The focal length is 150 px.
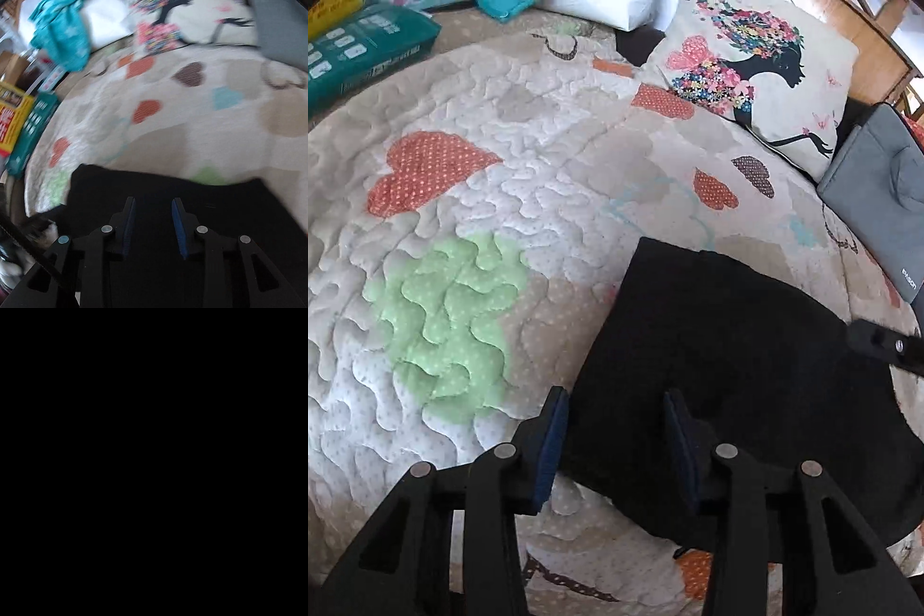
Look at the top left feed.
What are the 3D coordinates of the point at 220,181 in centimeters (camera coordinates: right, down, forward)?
(7.7, 3.1, 15.4)

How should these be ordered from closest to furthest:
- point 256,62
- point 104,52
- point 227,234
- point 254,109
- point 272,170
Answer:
point 227,234 → point 272,170 → point 254,109 → point 256,62 → point 104,52

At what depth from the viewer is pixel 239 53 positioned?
9.01 inches

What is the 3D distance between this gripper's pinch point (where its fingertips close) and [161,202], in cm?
1.1

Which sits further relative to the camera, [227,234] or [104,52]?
[104,52]

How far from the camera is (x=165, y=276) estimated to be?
0.10 meters

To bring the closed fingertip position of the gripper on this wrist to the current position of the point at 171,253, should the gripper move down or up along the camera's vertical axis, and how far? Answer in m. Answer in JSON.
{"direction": "down", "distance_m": 0.045}

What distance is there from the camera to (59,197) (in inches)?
10.25

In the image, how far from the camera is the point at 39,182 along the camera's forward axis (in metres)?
0.32

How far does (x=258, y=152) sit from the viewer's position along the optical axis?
0.14m

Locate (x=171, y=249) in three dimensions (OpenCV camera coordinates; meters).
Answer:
(0.016, 0.085, 0.111)

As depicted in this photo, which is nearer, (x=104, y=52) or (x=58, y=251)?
(x=58, y=251)

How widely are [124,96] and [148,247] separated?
12.33 inches

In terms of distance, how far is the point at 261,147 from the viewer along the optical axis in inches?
5.72

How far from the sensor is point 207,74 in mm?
243

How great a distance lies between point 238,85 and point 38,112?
599mm

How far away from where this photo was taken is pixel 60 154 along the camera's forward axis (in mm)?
330

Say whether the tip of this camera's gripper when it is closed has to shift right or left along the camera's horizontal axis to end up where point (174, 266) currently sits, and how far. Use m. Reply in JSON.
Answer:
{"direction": "right", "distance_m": 0.019}

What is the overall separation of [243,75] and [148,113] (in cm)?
20.0

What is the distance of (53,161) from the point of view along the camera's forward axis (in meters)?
0.33

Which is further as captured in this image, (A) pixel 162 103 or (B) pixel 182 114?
(A) pixel 162 103

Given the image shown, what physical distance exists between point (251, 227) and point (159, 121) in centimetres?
20.4

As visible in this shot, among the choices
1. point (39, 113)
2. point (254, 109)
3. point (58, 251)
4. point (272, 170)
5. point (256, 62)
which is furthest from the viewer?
point (39, 113)

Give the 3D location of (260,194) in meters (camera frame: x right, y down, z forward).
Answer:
(0.103, 0.038, 0.109)

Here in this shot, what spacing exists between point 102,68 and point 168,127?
1.240 ft

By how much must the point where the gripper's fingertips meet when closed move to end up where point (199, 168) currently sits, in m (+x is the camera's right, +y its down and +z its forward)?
(0.056, -0.027, 0.047)

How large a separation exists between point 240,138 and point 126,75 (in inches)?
13.37
